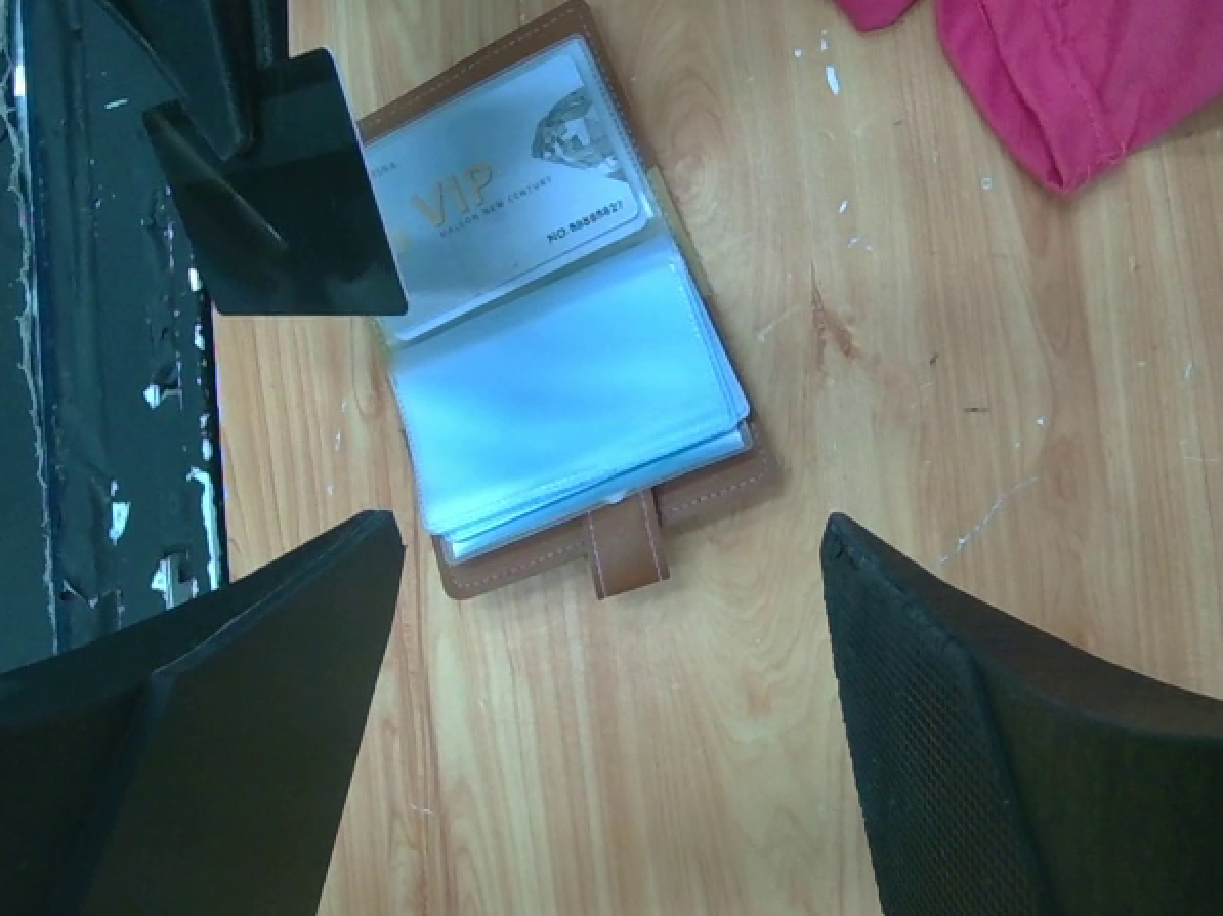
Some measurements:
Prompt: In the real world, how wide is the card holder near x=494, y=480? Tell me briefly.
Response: 99 mm, roughly.

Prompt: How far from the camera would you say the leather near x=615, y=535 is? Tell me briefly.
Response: Roughly 246 mm from the viewpoint.

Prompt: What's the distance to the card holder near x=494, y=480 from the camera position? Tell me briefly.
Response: Maybe 253 mm.

